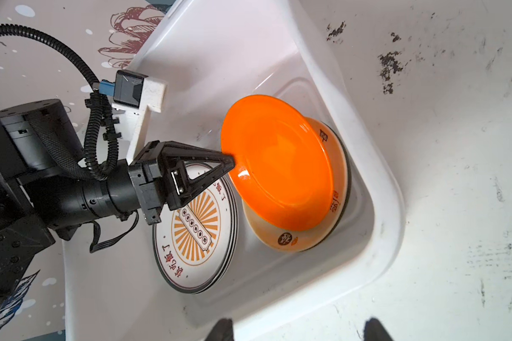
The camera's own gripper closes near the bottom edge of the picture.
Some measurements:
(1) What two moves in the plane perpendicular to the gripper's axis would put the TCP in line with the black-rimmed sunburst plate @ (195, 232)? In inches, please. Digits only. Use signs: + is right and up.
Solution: (-5.9, -7.3)
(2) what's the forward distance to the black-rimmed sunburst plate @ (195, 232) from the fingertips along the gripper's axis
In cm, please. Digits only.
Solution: 28.6
